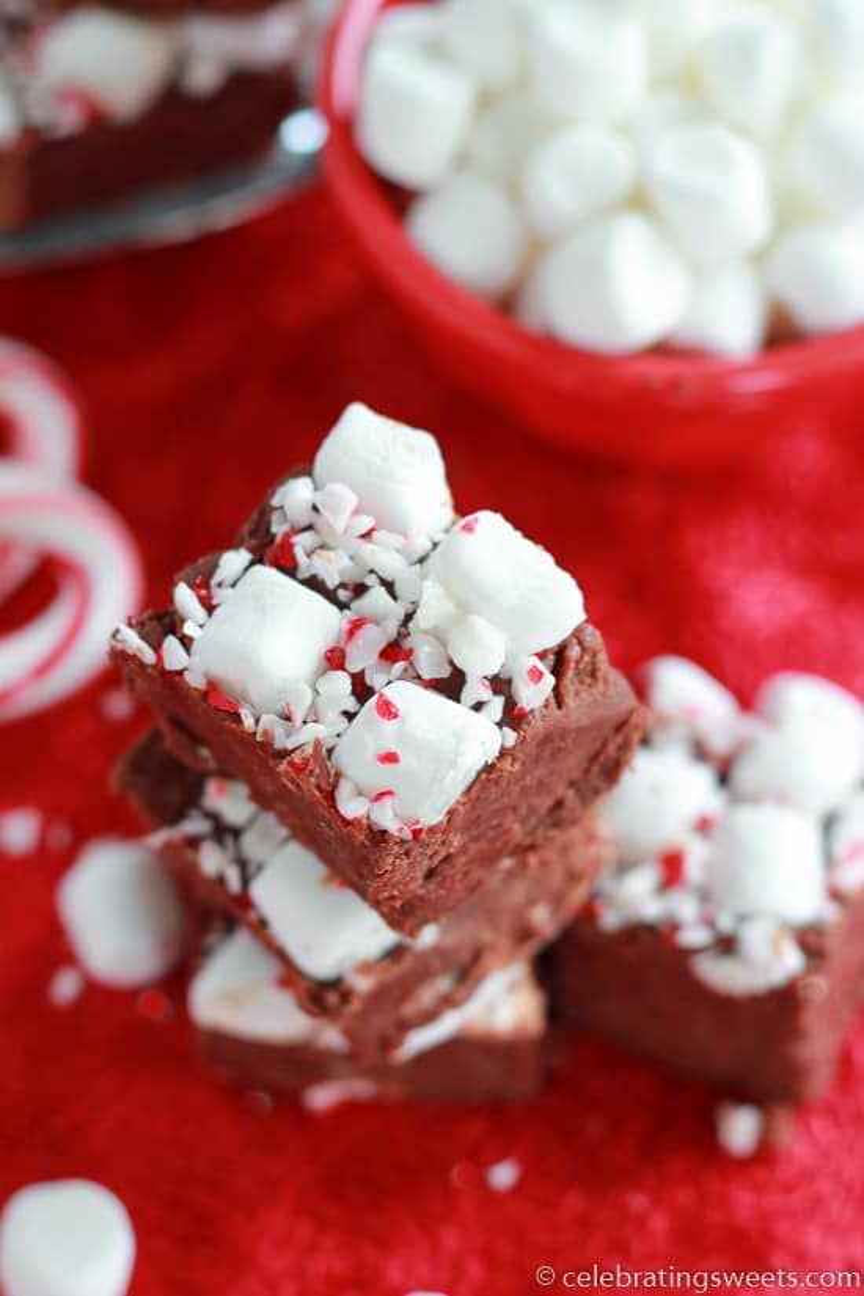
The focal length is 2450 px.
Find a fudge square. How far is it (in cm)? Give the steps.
Pixel: (387, 674)
Edges: (226, 552), (575, 816)
Span in pixels = sqrt((575 - 226)^2 + (816 - 552)^2) = 438 px
Actual span: about 3.5 cm
Depth = focal length * actual span / span in pixels = 2450 * 3.5 / 438 = 19.6 cm
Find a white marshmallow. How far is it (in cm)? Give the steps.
Pixel: (418, 748)
Edges: (335, 750), (497, 753)
Span in pixels = sqrt((497 - 335)^2 + (753 - 750)^2) = 162 px
Actual span: about 1.3 cm
Depth = focal length * actual span / span in pixels = 2450 * 1.3 / 162 = 19.7 cm
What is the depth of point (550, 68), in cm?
26.1
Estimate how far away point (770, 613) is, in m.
0.28
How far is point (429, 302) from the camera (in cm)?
26.2
